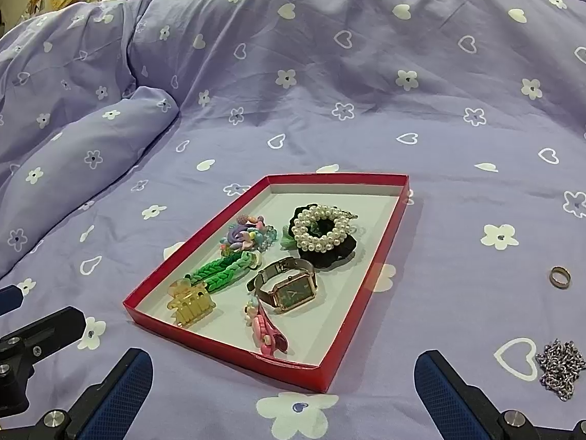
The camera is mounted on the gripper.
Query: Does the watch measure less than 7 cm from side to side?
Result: yes
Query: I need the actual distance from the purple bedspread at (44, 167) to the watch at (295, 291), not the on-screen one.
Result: Measured in 3D, the distance from the purple bedspread at (44, 167) to the watch at (295, 291) is 62.3 cm.
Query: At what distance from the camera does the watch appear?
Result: From the viewpoint of this photo, the watch is 25.7 cm away.
